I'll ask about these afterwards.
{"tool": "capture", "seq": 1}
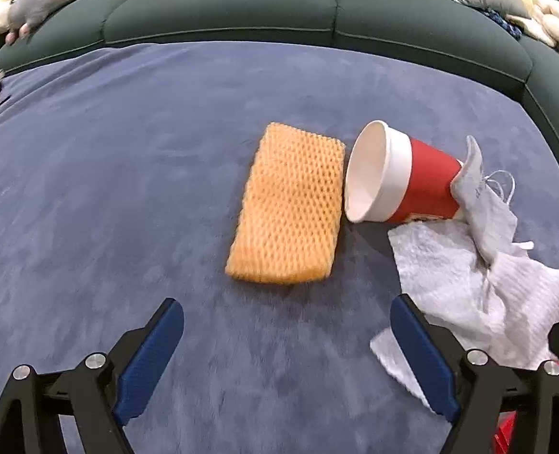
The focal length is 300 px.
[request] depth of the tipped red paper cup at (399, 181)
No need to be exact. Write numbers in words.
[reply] Sixteen centimetres.
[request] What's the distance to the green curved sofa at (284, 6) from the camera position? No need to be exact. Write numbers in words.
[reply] Sixty-three centimetres.
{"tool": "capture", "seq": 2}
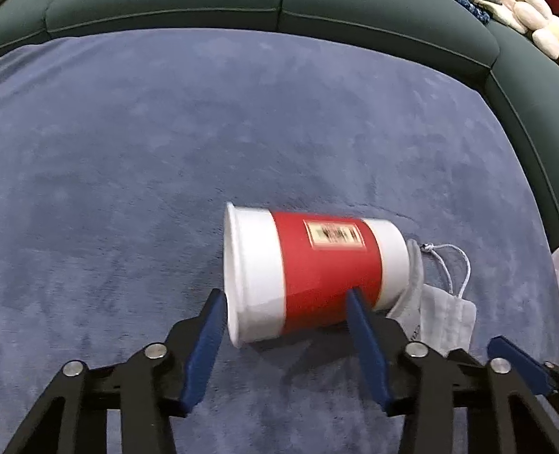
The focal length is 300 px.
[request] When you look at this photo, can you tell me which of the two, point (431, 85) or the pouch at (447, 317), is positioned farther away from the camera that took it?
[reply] Point (431, 85).
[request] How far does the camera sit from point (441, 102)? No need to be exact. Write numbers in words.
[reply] Twenty-eight centimetres.
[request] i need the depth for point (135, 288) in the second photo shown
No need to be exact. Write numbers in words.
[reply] Sixteen centimetres.
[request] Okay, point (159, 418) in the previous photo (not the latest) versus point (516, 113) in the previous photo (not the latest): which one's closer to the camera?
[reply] Point (159, 418) in the previous photo (not the latest).
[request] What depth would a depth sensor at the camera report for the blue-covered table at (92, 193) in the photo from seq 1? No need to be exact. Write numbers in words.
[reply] Twenty-two centimetres.
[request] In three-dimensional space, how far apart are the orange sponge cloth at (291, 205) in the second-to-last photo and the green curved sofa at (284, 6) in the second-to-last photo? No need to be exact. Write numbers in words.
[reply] Seventy-two centimetres.
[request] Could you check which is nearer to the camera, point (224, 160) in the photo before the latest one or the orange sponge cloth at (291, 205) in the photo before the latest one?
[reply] The orange sponge cloth at (291, 205) in the photo before the latest one.
